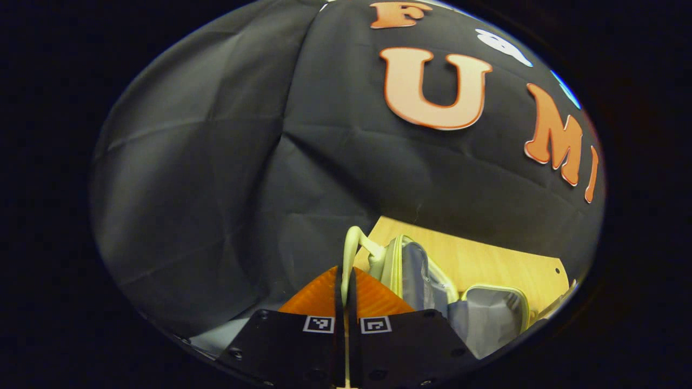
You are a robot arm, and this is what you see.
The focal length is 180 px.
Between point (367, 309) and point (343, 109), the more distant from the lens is point (343, 109).
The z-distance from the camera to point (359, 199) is 0.647 m.
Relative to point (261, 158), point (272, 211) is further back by 0.084 m.
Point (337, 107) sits 0.489 m from the camera.
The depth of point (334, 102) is 0.483 m.
